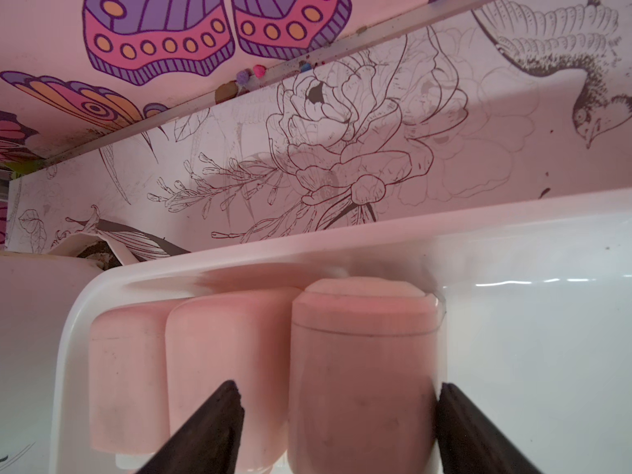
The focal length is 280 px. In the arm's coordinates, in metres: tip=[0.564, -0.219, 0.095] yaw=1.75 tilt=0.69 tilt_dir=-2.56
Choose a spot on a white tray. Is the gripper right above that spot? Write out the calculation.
White tray: at (597, 360)
Going straight down, the gripper lands at: (340, 397)
Error right in the picture ≈ 0.103 m
Error up in the picture ≈ 0.003 m
Picture right, in the arm's axes = (cos(yaw), sin(yaw)) = (cos(1.75), sin(1.75)) = (-0.178, 0.984)
Picture up, in the arm's axes = (-sin(yaw), cos(yaw)) = (-0.984, -0.178)
Move = error right × picture right + error up × picture up = 0.103 × (-0.178, 0.984) + 0.003 × (-0.984, -0.178) = (-0.021, 0.101) m
Target = tip + move = (0.564, -0.219) + (-0.021, 0.101) = (0.543, -0.118) m
Length of the move = √((-0.021)² + 0.101²) = 0.103 m
Lined up (within 0.02 m)? 0.103 ≥ 0.02, so no
